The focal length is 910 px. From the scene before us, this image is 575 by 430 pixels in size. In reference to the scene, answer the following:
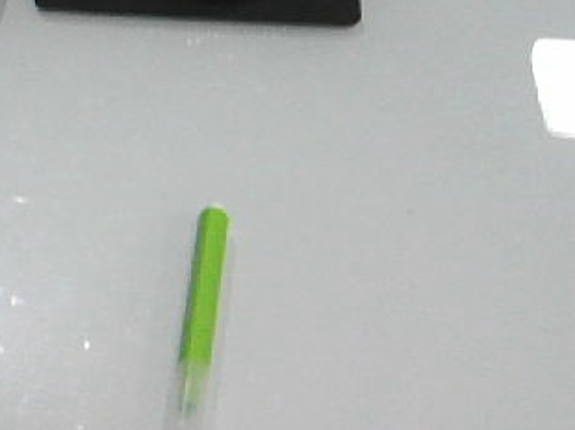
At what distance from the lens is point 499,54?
1.923 ft

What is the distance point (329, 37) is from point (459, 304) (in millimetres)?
204

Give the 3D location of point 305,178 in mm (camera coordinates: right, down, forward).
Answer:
(9, -20, 506)

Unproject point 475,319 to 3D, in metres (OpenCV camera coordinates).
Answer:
(0.092, 0.052, 0.460)

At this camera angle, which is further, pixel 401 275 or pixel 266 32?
pixel 266 32

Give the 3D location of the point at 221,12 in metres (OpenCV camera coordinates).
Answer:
(-0.042, -0.128, 0.586)

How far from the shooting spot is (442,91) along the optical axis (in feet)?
1.839

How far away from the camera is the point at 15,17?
0.565 m

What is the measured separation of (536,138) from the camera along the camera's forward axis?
1.784 ft

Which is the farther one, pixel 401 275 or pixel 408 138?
pixel 408 138

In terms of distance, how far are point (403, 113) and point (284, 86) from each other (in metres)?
0.071

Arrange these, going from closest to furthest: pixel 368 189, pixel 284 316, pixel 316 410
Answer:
pixel 316 410 → pixel 284 316 → pixel 368 189

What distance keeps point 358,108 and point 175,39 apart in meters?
0.122

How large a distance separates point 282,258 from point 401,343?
74mm

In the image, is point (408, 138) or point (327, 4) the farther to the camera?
point (327, 4)

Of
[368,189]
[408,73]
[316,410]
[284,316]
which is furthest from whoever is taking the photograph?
[408,73]

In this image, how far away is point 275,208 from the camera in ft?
1.610

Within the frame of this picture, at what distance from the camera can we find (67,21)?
567mm

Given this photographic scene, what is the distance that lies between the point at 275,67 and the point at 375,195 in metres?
0.111

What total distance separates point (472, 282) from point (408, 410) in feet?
0.274

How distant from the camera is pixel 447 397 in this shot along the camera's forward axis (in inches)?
16.93

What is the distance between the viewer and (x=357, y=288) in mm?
464

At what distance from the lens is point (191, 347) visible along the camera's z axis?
41.8cm
